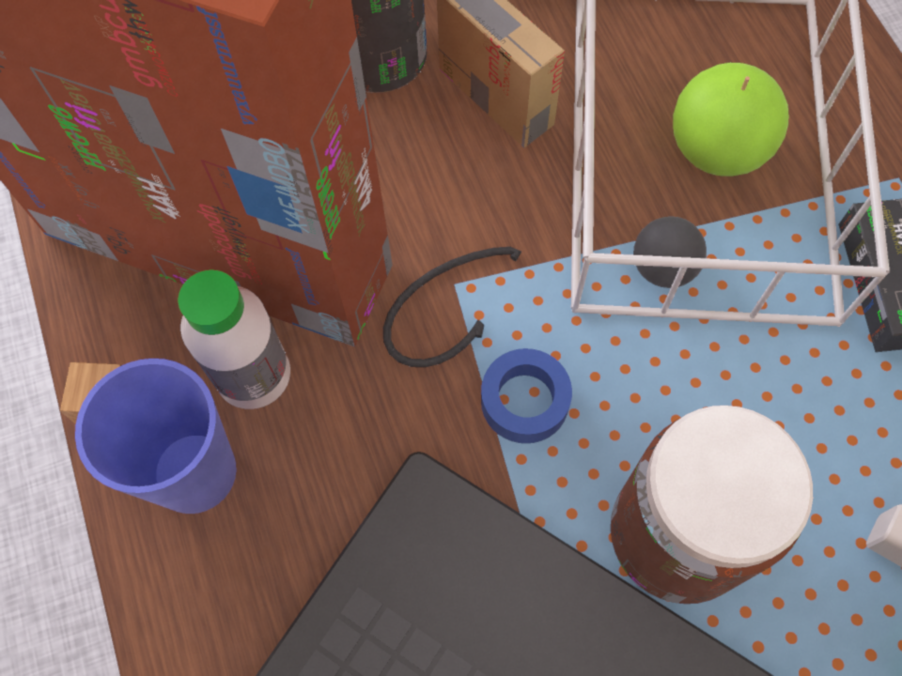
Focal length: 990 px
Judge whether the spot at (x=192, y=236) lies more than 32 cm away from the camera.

yes

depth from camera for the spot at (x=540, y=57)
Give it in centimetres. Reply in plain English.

Roughly 57.9 cm.

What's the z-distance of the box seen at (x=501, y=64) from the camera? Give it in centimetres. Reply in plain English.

59.4 cm from the camera.

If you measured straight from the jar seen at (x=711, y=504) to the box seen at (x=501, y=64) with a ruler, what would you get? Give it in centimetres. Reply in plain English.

Best guess: 29.9 cm.

